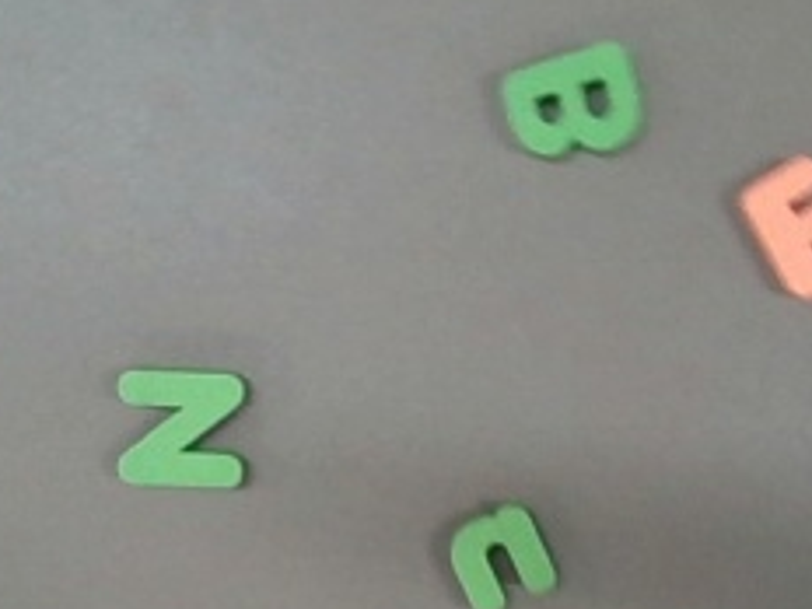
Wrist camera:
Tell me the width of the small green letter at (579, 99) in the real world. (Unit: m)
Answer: Close to 0.033 metres.
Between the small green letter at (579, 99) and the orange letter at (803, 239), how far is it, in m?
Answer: About 0.066 metres.
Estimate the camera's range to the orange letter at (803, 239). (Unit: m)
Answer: The camera is 0.340 metres from the orange letter at (803, 239).
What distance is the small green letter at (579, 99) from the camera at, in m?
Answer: 0.334 metres, roughly.
